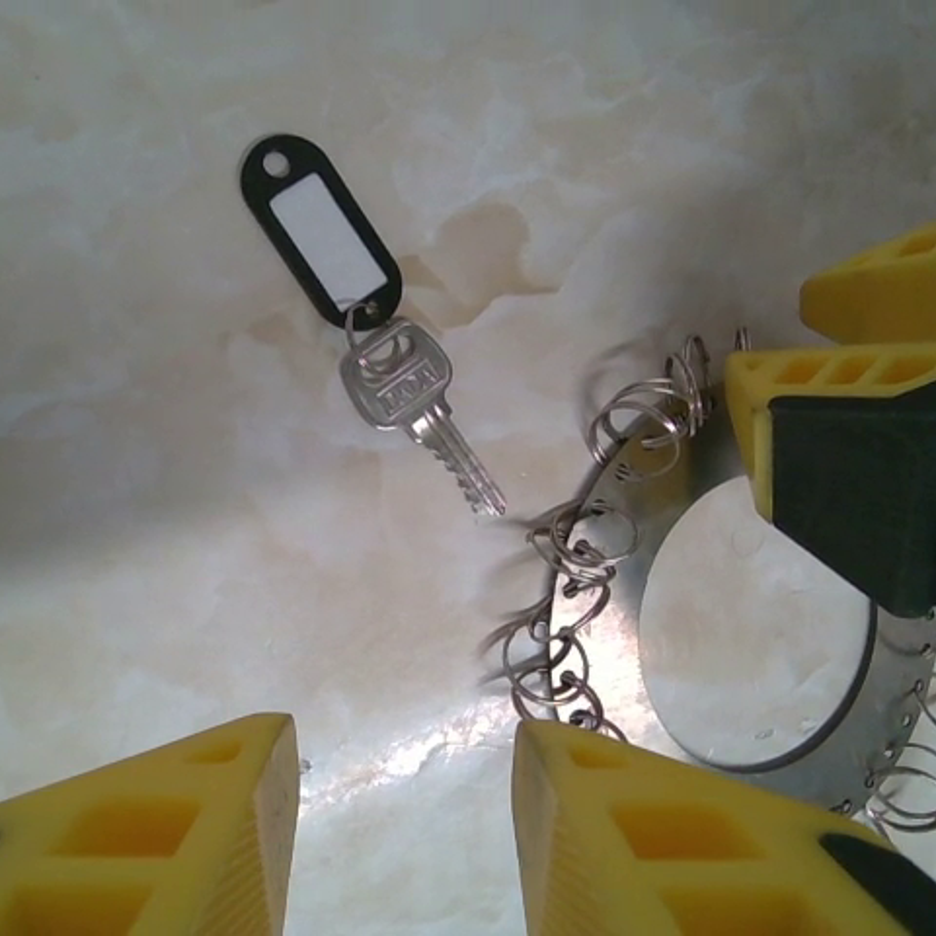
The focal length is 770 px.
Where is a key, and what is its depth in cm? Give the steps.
Position in the image: (398, 371)
Edges: (371, 336), (489, 513)
Apparent span = √((489 - 371)² + (513 - 336)²) = 213 px
Actual span ≈ 5.3 cm
Distance from the camera = focal length × actual span / apparent span = 770 × 5.3 / 213 = 19.2 cm
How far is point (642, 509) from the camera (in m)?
0.21
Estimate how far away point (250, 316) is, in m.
0.17
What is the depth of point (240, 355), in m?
0.17
